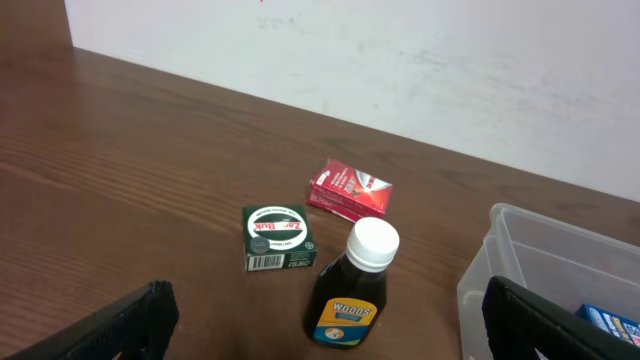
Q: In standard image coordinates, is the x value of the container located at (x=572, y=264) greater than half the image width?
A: yes
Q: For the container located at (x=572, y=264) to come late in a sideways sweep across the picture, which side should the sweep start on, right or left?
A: left
